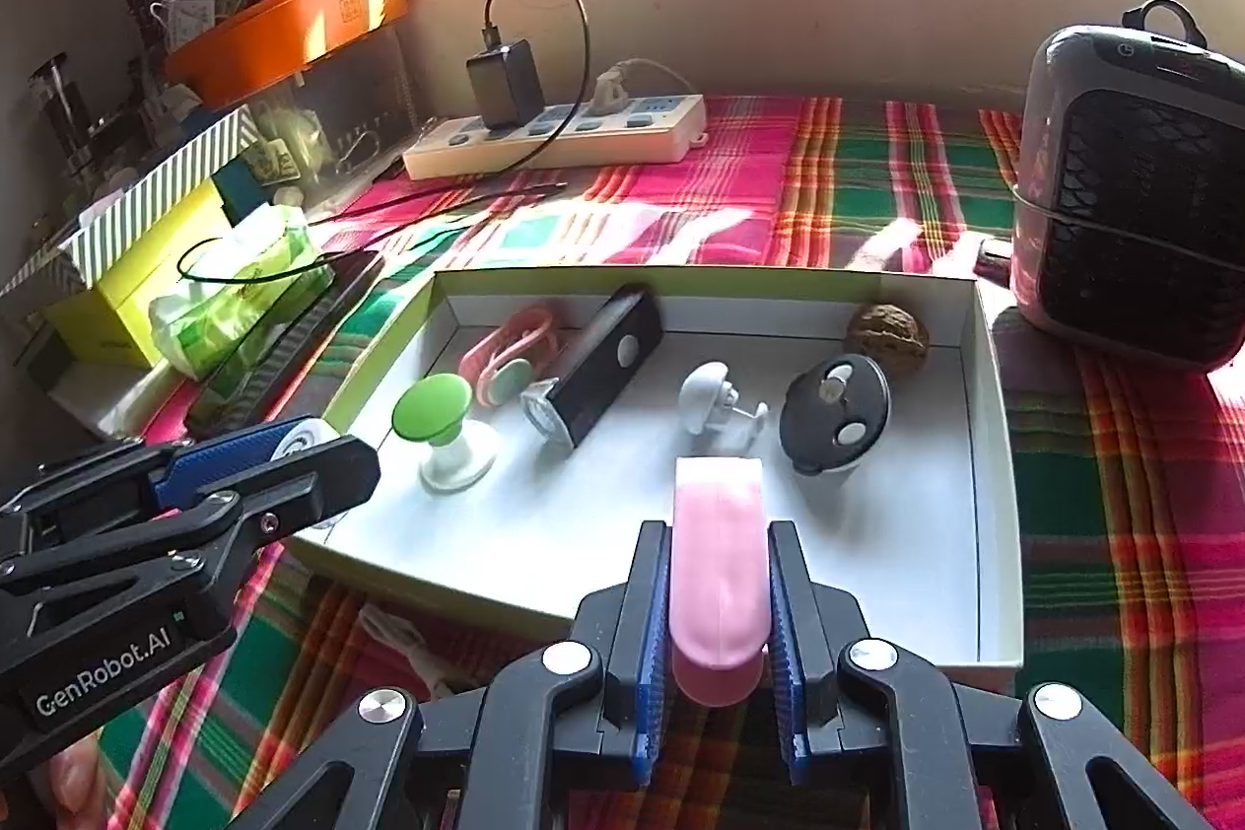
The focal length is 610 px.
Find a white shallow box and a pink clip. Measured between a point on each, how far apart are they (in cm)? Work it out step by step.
White shallow box: at (914, 528), depth: about 18.4 cm
Pink clip: at (717, 519), depth: about 11.1 cm
Offset across the image: about 6.8 cm
Depth offset = 18.4 - 11.1 = 7.3 cm
Total distance = sqrt(offset across the image^2 + depth offset^2) = sqrt(6.8^2 + 7.3^2) = 10.0 cm
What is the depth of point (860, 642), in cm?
8.1
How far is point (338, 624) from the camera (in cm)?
18.0
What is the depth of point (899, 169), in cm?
36.0
